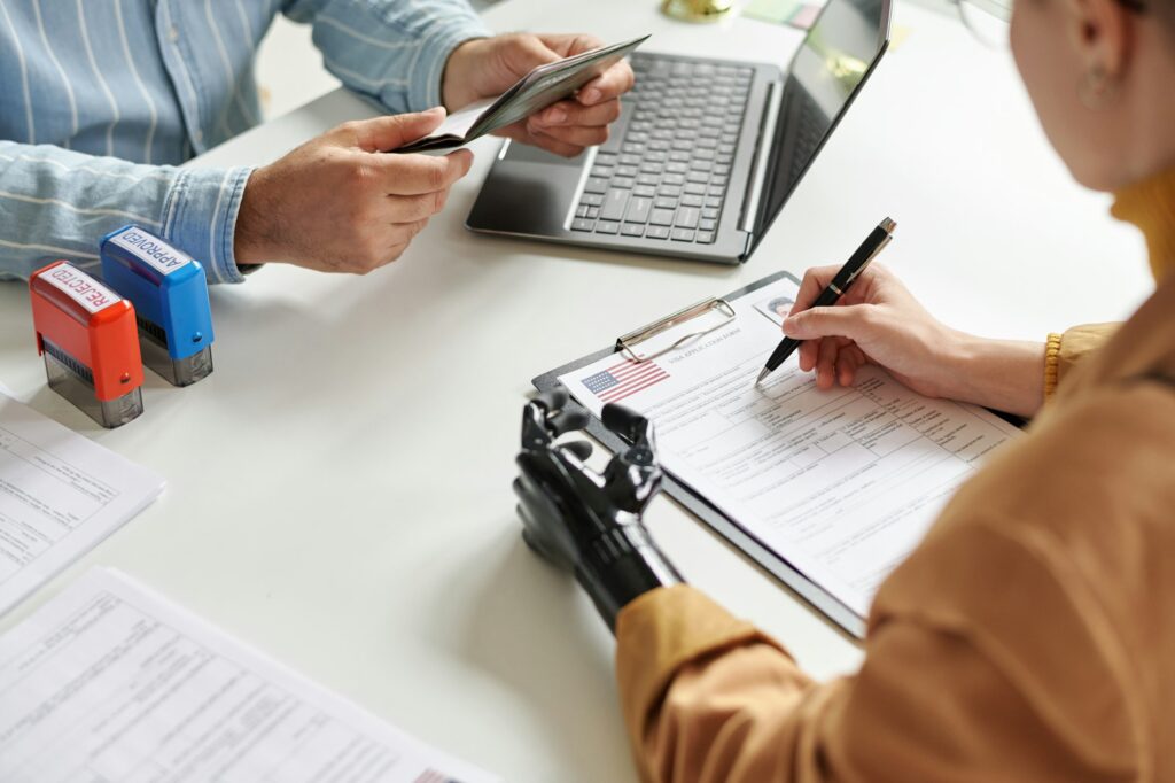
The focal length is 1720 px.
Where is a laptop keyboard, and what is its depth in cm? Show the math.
Location: (668, 154)
Edge pixels: (625, 234), (717, 64)
Apparent size = sqrt((717 - 625)^2 + (234 - 64)^2) = 193 px
True size: about 16.0 cm
Distance = focal length * true size / apparent size = 1720 * 16.0 / 193 = 142.6 cm
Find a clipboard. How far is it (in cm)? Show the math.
Location: (694, 497)
Edge pixels: (631, 332), (861, 638)
Apparent size = sqrt((861 - 631)^2 + (638 - 332)^2) = 383 px
True size: about 24.0 cm
Distance = focal length * true size / apparent size = 1720 * 24.0 / 383 = 107.8 cm
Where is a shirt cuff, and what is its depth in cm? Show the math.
Location: (670, 644)
Edge pixels: (620, 683), (721, 606)
Apparent size = sqrt((721 - 620)^2 + (683 - 606)^2) = 127 px
True size: about 7.1 cm
Distance = focal length * true size / apparent size = 1720 * 7.1 / 127 = 96.2 cm
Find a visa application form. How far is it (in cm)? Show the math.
Location: (800, 446)
Edge pixels: (599, 361), (941, 509)
Apparent size = sqrt((941 - 599)^2 + (509 - 361)^2) = 373 px
True size: about 24.8 cm
Distance = focal length * true size / apparent size = 1720 * 24.8 / 373 = 114.4 cm
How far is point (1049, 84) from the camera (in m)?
0.880
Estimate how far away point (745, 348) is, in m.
1.228
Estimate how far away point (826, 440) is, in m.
1.147
